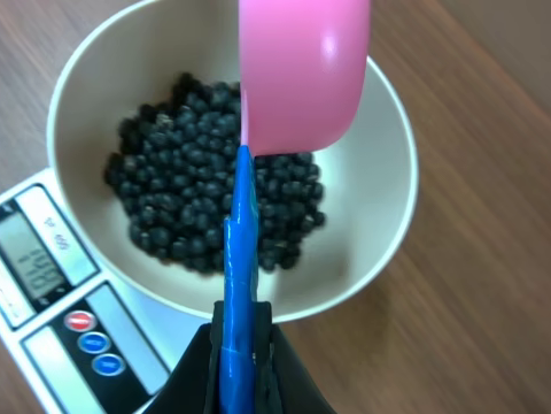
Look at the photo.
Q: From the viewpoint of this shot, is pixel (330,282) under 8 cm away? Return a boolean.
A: False
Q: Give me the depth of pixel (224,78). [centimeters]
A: From the viewpoint of this photo, pixel (224,78) is 23.0 cm away.
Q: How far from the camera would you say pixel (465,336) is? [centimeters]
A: The estimated depth of pixel (465,336) from the camera is 28.0 cm.
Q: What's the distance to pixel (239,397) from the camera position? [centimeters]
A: The distance between the lens and pixel (239,397) is 7.0 cm.
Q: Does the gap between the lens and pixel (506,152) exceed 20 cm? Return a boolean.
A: True
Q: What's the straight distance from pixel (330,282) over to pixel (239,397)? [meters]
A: A string stretched from pixel (330,282) to pixel (239,397) would measure 0.110 m.
